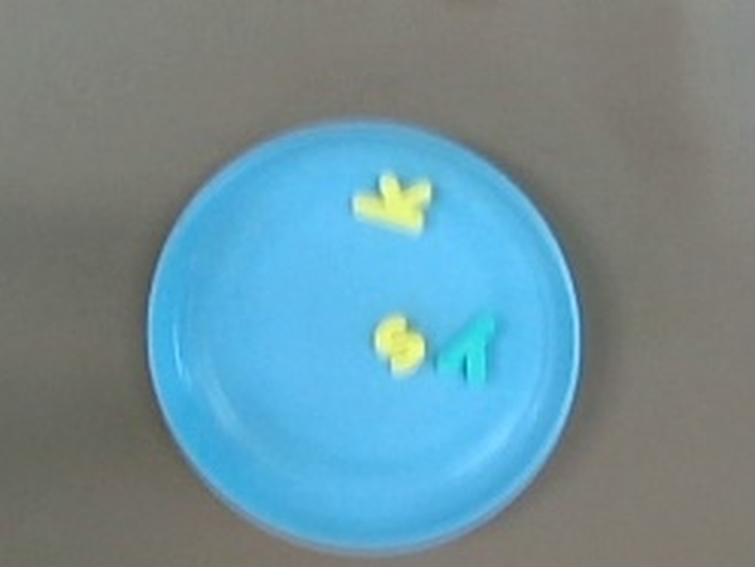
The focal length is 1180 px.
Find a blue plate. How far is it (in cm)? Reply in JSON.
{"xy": [353, 444], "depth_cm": 56.6}
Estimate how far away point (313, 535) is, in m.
0.557
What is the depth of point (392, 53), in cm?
53.8
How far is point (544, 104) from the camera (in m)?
0.540
